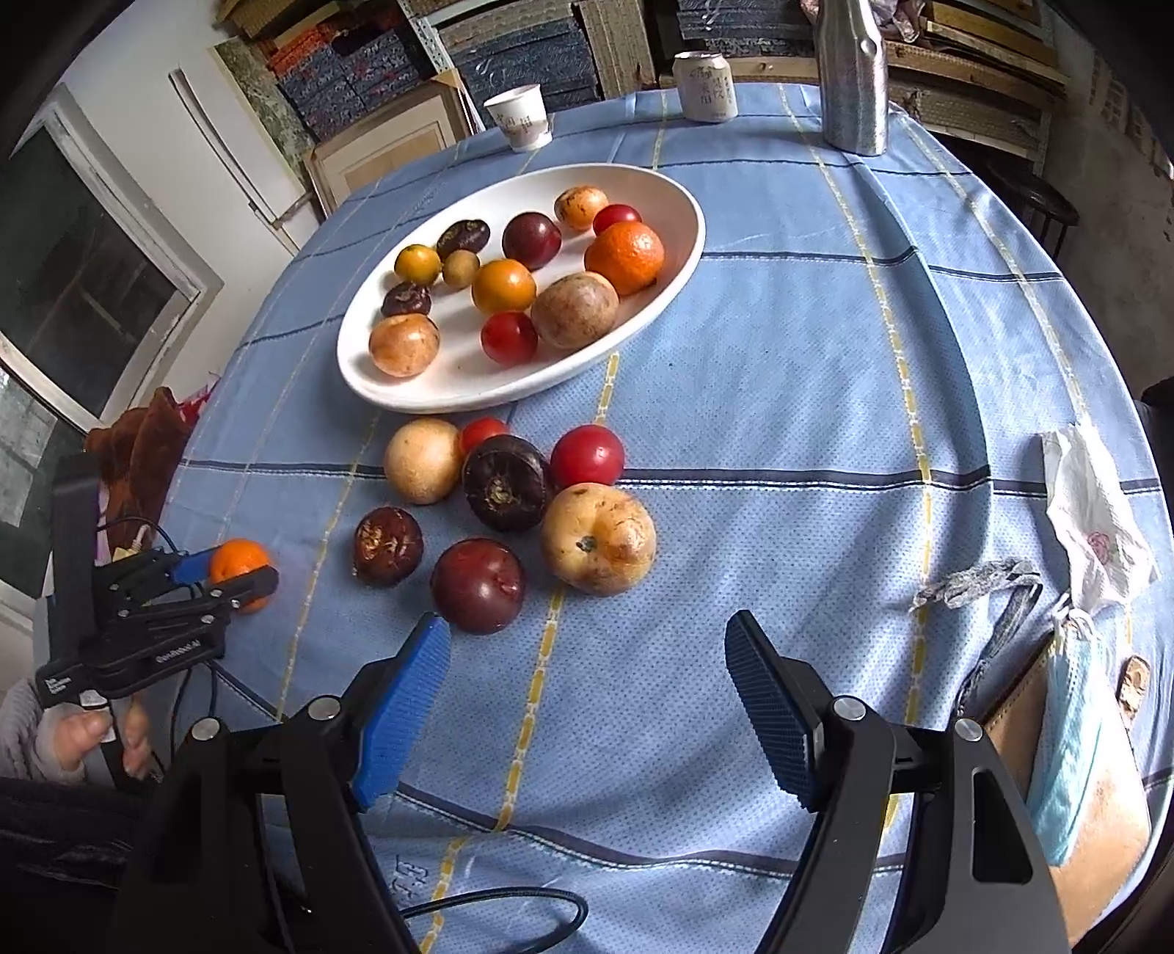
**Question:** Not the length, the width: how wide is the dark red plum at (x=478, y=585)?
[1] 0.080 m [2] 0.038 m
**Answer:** 2

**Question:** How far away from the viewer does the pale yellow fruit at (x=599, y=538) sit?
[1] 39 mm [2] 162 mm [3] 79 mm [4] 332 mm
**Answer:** 2

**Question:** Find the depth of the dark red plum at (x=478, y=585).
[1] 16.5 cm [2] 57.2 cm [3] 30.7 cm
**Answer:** 1

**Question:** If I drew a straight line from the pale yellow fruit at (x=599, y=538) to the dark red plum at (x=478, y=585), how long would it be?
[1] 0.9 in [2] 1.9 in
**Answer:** 2

